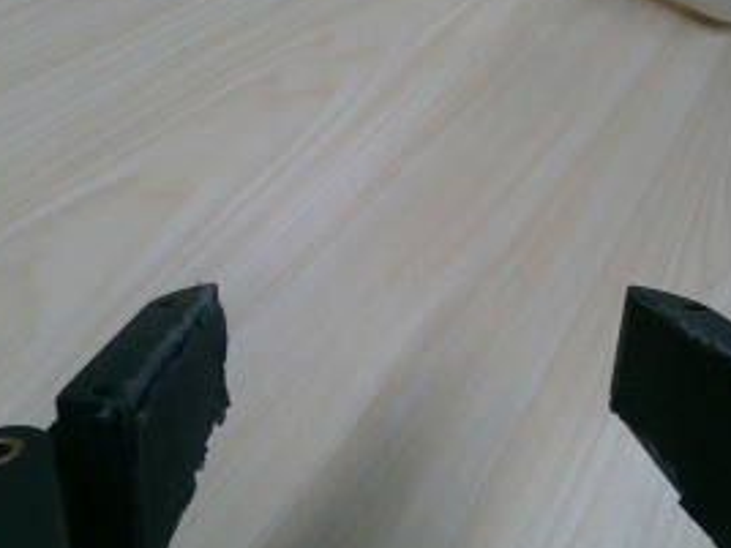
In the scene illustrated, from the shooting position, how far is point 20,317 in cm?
16.9

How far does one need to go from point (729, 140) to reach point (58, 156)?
28.7cm

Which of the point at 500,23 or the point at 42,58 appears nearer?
the point at 42,58

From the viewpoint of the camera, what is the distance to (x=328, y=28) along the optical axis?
0.271 meters

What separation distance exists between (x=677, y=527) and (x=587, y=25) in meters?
0.251

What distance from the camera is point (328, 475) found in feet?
0.518

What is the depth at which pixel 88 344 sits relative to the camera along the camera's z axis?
167 millimetres

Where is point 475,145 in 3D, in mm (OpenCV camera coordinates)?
(45, -52, 242)

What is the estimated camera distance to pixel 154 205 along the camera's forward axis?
0.652 ft

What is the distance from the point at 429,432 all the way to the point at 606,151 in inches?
6.15

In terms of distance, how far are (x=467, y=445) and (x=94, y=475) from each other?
4.83 inches

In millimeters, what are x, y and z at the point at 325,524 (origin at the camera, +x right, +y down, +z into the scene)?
(-10, 65, 151)

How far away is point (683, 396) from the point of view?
0.083m

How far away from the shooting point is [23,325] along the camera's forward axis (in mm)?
167

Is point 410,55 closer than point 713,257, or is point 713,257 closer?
point 713,257

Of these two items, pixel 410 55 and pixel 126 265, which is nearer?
pixel 126 265

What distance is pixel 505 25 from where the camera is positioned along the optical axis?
0.977 ft

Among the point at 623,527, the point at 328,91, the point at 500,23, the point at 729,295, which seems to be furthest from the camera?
the point at 500,23

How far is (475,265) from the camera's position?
20.7 centimetres

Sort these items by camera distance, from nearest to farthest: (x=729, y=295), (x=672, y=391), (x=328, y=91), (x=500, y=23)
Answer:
(x=672, y=391)
(x=729, y=295)
(x=328, y=91)
(x=500, y=23)

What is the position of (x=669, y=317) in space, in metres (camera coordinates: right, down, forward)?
(0.045, 0.006, 0.086)

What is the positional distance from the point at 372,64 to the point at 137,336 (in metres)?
0.211

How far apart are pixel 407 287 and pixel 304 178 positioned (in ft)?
0.188
